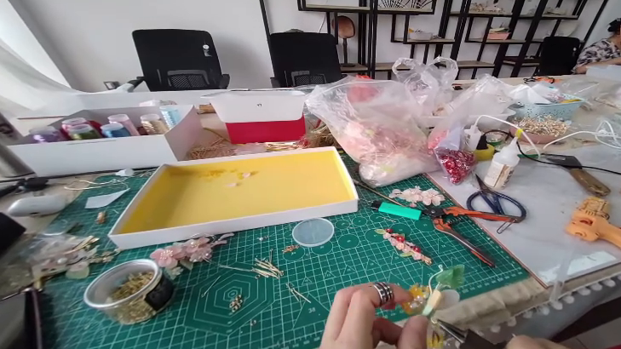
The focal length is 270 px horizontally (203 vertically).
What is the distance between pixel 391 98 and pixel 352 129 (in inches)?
4.80

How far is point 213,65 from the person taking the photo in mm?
1909

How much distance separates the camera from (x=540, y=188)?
1.417 ft

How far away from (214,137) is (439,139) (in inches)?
22.36

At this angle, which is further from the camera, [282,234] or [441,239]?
[282,234]

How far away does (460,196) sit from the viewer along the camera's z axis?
437mm

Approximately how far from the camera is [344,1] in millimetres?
1817

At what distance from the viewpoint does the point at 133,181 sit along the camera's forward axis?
605mm

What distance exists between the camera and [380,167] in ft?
1.52

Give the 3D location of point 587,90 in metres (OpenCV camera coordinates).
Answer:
(0.949, -0.376, 0.704)

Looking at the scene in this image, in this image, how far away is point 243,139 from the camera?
0.69 m

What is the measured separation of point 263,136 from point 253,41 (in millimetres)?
1502

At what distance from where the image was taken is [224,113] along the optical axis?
1.860 ft

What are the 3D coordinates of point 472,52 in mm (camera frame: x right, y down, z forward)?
(1654, -1670, 2317)

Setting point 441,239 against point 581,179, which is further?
point 581,179

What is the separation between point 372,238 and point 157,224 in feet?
1.06

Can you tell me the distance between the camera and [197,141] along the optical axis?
74.0cm

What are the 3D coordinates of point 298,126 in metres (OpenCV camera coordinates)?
(-0.028, -0.162, 0.681)

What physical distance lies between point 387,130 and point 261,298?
359 mm

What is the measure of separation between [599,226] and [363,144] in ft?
1.26
